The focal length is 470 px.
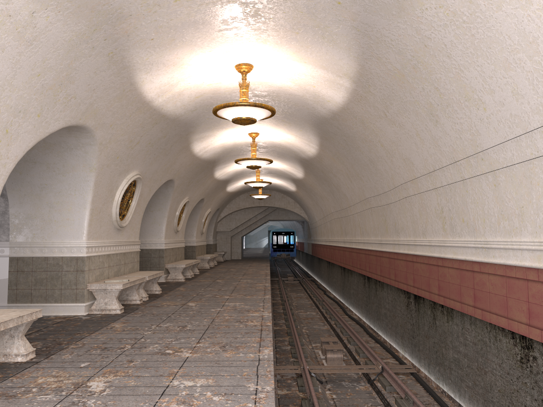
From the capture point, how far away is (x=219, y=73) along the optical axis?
7720 millimetres

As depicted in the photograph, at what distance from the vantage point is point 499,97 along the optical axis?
14.3ft

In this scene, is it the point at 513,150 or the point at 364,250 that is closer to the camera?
the point at 513,150

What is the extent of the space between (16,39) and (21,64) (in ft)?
1.16

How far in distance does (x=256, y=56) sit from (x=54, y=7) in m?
3.28

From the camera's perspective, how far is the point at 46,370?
4546 mm

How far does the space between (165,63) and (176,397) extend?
4691 millimetres

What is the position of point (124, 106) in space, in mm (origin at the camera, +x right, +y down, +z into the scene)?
(-2239, -1480, 7154)

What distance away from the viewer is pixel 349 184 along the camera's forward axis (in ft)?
39.8

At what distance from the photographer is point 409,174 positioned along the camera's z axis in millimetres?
7562

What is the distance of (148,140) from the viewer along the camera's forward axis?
29.8ft

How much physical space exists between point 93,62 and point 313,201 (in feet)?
50.9

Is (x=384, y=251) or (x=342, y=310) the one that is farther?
(x=342, y=310)

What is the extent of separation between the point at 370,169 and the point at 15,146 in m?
6.52

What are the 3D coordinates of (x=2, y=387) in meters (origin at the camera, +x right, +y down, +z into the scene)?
(-2.30, 1.57, 4.03)

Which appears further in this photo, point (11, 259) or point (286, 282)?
point (286, 282)

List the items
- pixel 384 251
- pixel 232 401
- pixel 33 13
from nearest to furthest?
1. pixel 232 401
2. pixel 33 13
3. pixel 384 251

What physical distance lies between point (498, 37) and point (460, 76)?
0.84 m

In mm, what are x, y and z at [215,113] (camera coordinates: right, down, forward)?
(-889, -1424, 7406)

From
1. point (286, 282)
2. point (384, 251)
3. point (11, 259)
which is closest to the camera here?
point (11, 259)

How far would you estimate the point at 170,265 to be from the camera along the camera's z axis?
13976 millimetres

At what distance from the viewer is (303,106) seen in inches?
361

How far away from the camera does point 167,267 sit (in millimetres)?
13966
